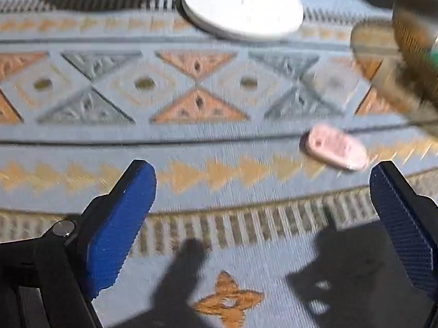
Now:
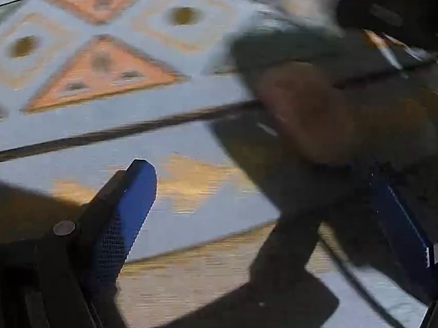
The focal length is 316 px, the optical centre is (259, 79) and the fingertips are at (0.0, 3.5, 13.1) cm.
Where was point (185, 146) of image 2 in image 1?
[250, 154]
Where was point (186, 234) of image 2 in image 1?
[246, 199]
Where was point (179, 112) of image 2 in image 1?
[247, 136]
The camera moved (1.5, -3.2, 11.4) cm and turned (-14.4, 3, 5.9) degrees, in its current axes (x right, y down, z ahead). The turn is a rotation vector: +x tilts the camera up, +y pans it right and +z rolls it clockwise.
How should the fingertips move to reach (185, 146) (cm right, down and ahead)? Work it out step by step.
Same point in image 1: (250, 154)
Lens distortion: small
Corrected for the turn = (250, 154) rotated by (14.4, -3, -5.9) degrees = (237, 75)
Parallax in y = 75 - 146 = -71 px
Pixels from centre = 75 - 79 = -4 px
Depth = (focal length * move down - pixels from centre * move ahead) / parallax = (316 * (-3.2) - (-4) * 11.4) / (-71) = (-1011.2 - (-45.6)) / (-71) = -965.6 / (-71) = 13.6 cm
Right of the camera ≈ -3.3 cm
Down from the camera ≈ 3.0 cm
Offset = (right, down, depth) - fingertips = (-3.3, 3.0, 13.6) - (0.0, 3.5, 13.1) = (-3.3, -0.5, 0.5) cm
If I closed now, would that point be between the fingertips? maybe
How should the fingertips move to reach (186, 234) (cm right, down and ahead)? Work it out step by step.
Same point in image 1: (246, 199)
Lens distortion: large, but it has little effect on this depth
Corrected for the turn = (246, 199) rotated by (14.4, -3, -5.9) degrees = (238, 116)
Parallax in y = 116 - 234 = -118 px
Pixels from centre = 116 - 79 = 37 px
Depth = (focal length * move down - pixels from centre * move ahead) / parallax = (316 * (-3.2) - 37 * 11.4) / (-118) = (-1011.2 - 421.8) / (-118) = -1433 / (-118) = 12.1 cm
Right of the camera ≈ -3.2 cm
Down from the camera ≈ 6.7 cm
Offset = (right, down, depth) - fingertips = (-3.2, 6.7, 12.1) - (0.0, 3.5, 13.1) = (-3.2, 3.2, -1.0) cm
If I closed now, would that point be between the fingertips? no
